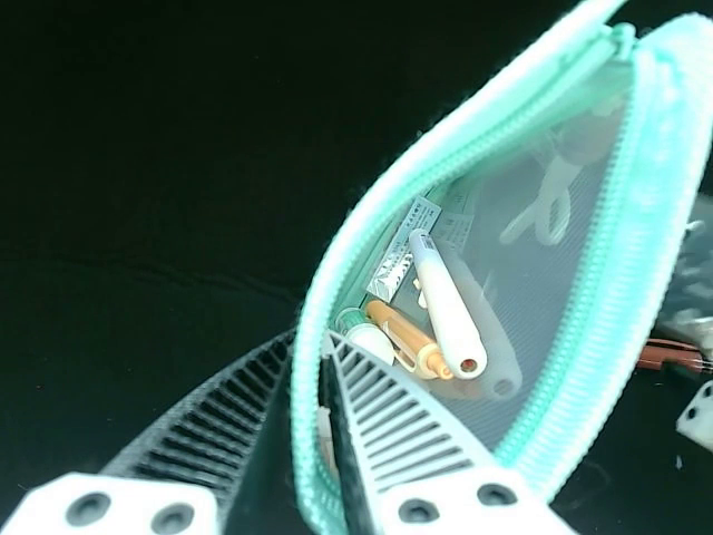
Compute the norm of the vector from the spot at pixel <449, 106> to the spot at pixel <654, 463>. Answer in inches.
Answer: ~8.1 inches.
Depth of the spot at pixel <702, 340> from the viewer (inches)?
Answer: ~9.4 inches.
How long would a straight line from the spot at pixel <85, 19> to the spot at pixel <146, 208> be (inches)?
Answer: ~4.9 inches.
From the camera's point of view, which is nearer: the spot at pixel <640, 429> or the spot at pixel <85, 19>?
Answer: The spot at pixel <640, 429>.
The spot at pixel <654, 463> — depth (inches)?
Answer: ~9.7 inches.
